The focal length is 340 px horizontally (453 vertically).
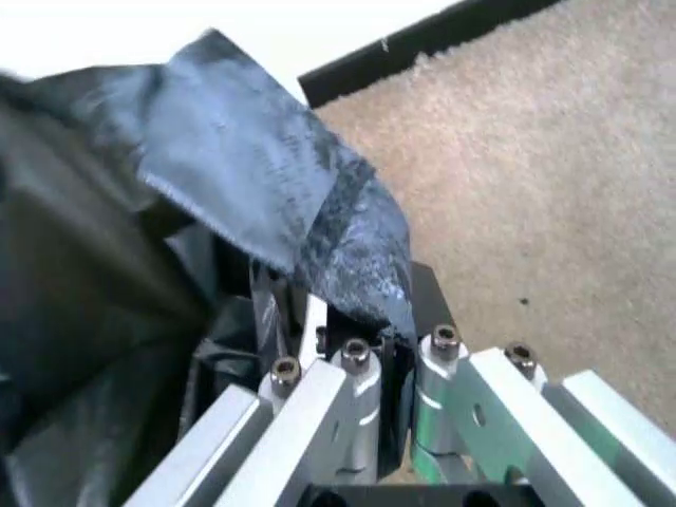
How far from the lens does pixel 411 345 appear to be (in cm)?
9.6

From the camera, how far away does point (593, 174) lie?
38.4cm

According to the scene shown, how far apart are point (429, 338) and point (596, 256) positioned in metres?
0.36

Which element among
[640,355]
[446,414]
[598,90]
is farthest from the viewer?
[598,90]

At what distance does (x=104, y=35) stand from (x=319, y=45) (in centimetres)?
29.5

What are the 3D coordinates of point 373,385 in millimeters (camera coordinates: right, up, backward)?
(10, -24, -86)

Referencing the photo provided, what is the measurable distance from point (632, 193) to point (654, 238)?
42 mm

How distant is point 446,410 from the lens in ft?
0.29

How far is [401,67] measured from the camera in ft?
1.70

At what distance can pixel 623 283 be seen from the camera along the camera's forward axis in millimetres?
341

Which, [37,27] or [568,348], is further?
[37,27]

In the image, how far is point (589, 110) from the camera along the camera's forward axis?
407mm

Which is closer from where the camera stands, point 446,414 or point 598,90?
point 446,414

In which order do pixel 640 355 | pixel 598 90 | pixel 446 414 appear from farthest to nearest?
pixel 598 90
pixel 640 355
pixel 446 414

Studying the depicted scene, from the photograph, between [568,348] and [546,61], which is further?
[546,61]

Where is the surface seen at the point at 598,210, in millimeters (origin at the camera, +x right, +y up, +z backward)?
(290, 37, -370)

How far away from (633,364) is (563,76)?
0.899 feet

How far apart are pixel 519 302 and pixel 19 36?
68.1cm

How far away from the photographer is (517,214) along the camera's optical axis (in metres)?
0.40

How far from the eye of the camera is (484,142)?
443mm

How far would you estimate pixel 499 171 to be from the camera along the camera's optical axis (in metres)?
0.42

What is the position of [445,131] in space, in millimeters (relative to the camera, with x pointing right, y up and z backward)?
(153, 128, -469)
